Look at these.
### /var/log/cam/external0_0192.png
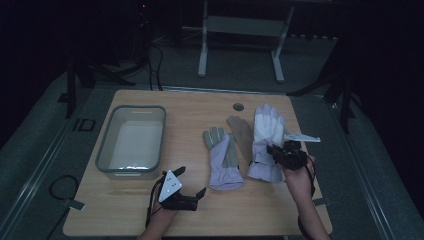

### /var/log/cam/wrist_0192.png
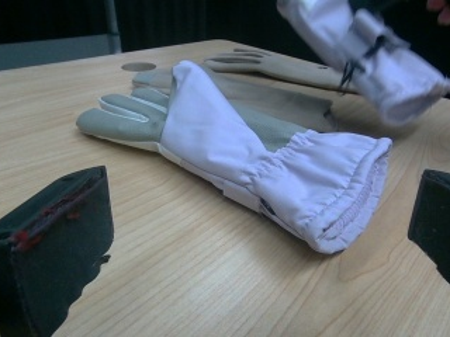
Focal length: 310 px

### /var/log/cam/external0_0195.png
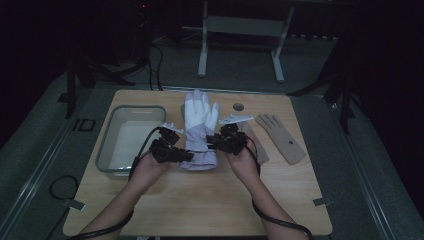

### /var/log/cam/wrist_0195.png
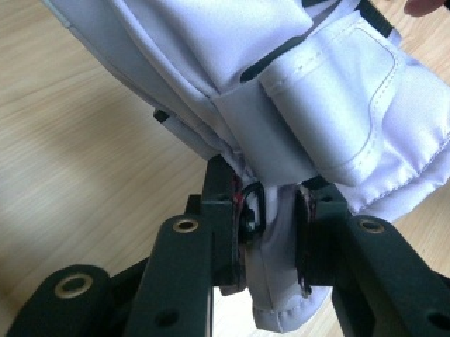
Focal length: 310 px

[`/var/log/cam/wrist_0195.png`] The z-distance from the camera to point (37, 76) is 0.212m.
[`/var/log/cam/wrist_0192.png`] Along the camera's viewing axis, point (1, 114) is 0.295m out.
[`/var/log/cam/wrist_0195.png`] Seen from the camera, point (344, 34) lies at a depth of 0.070m.
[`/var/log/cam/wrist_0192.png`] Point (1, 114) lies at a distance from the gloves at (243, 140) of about 0.248m.
